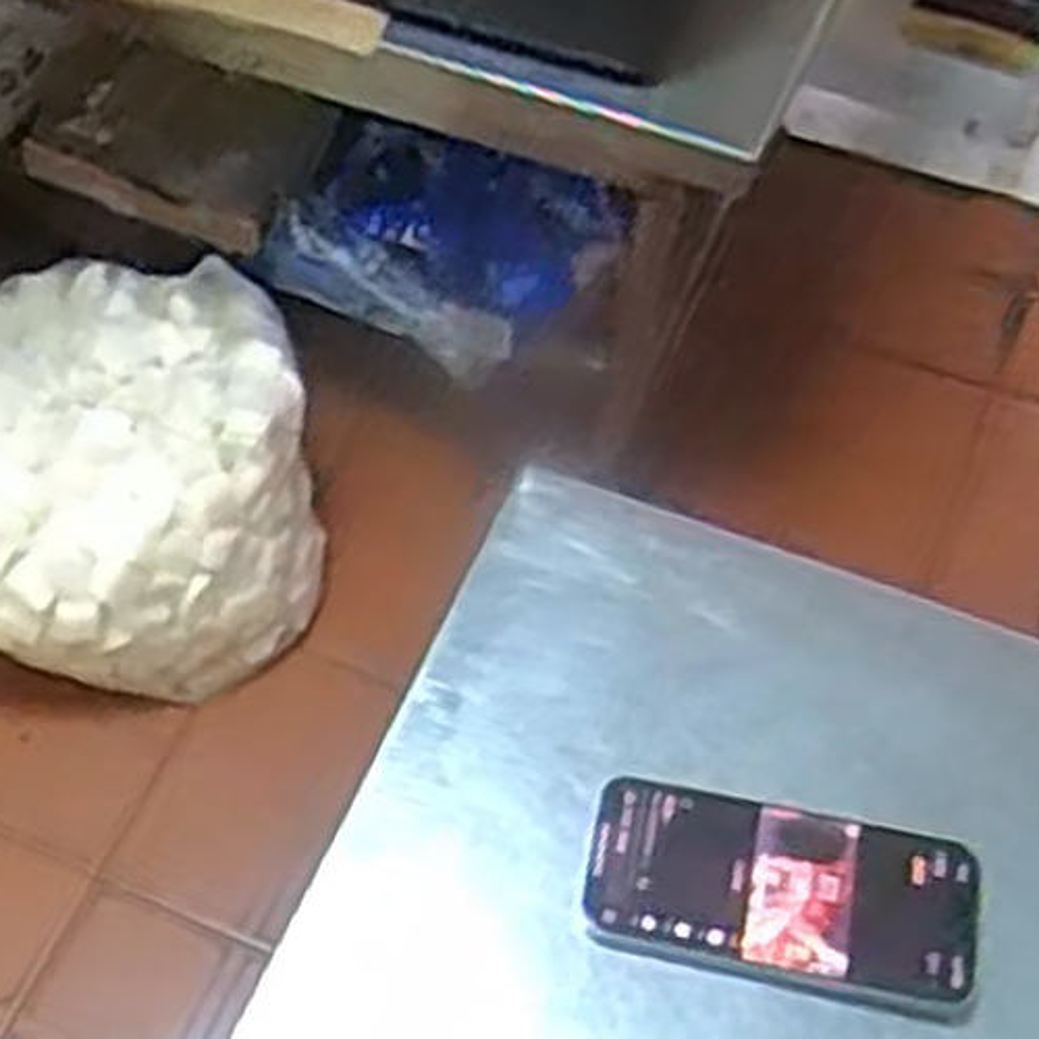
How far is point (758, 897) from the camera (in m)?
0.63
